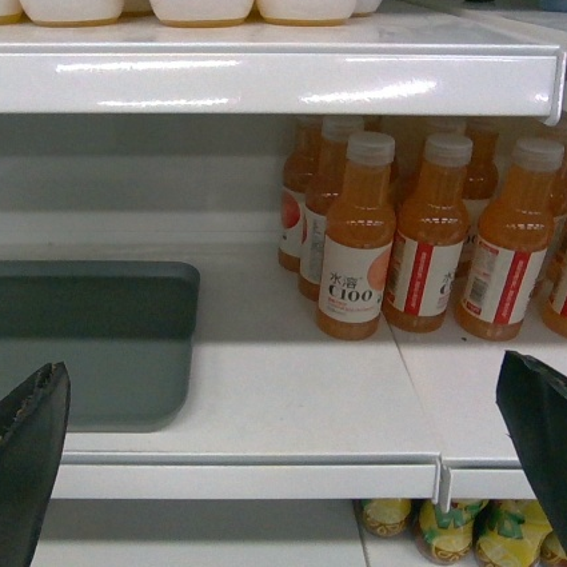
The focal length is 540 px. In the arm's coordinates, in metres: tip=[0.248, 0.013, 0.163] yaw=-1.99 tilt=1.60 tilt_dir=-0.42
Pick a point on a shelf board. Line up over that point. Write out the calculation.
Shelf board: pixel (239, 59)
Going straight down, the gripper lands: below the picture
Error right in the picture ≈ -0.010 m
Error up in the picture ≈ 0.205 m
Picture right, in the arm's axes = (cos(yaw), sin(yaw)) = (cos(-1.99), sin(-1.99)) = (-0.407, -0.913)
Picture up, in the arm's axes = (-sin(yaw), cos(yaw)) = (0.913, -0.407)
Move = error right × picture right + error up × picture up = -0.010 × (-0.407, -0.913) + 0.205 × (0.913, -0.407) = (0.191, -0.074) m
New position = tip + move = (0.248, 0.013) + (0.191, -0.074) = (0.439, -0.061) m
Length of the move = √(0.191² + (-0.074)²) = 0.205 m
Lined up to begin with (within 0.02 m)? 0.205 ≥ 0.02, so no
